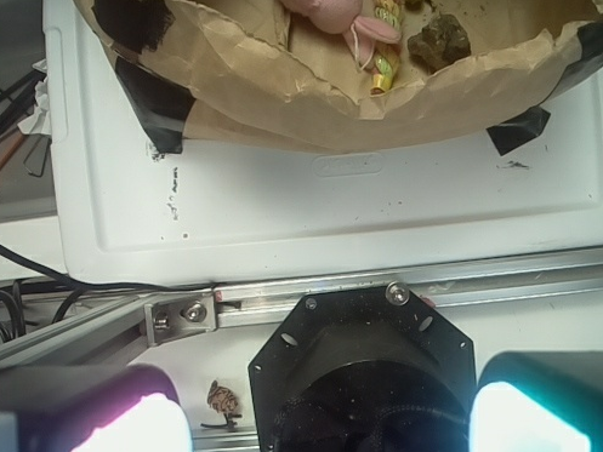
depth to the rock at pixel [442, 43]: 26.1 centimeters.
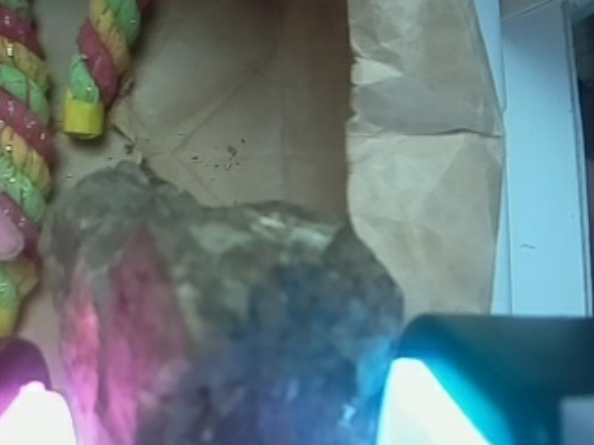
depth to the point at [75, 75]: 17.7 centimeters.
